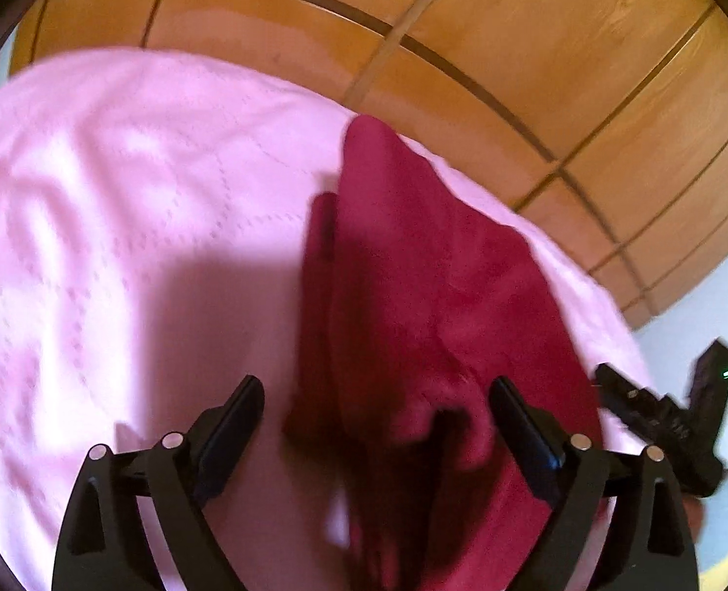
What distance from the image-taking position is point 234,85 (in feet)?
0.779

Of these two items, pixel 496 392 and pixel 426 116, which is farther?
pixel 426 116

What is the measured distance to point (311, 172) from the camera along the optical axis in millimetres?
221

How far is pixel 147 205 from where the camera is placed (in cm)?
12.7

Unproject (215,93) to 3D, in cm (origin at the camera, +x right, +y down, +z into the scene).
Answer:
(-14.6, -19.6, 21.6)

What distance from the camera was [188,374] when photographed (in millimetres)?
102

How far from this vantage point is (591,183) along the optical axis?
1.526ft

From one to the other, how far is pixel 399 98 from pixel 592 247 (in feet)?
1.990

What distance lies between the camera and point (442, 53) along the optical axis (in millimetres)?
318

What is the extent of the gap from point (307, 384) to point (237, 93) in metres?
0.286

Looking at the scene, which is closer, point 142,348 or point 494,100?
point 142,348

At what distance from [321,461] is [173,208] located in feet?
0.485

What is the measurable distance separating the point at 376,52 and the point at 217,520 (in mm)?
500

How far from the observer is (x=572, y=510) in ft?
0.128

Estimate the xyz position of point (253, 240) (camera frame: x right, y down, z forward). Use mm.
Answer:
(-62, -31, 158)

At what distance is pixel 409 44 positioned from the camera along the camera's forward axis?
1.023ft

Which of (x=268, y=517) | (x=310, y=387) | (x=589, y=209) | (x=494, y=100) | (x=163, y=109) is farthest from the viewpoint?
(x=589, y=209)

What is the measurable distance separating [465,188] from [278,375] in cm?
35.7

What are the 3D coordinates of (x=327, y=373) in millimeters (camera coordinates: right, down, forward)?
(-16, 33, 125)

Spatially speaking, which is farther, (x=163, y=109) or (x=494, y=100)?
(x=494, y=100)

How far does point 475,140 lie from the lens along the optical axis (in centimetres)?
43.3

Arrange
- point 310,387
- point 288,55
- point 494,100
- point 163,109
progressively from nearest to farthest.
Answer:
point 310,387, point 163,109, point 288,55, point 494,100

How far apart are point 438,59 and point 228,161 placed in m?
0.354
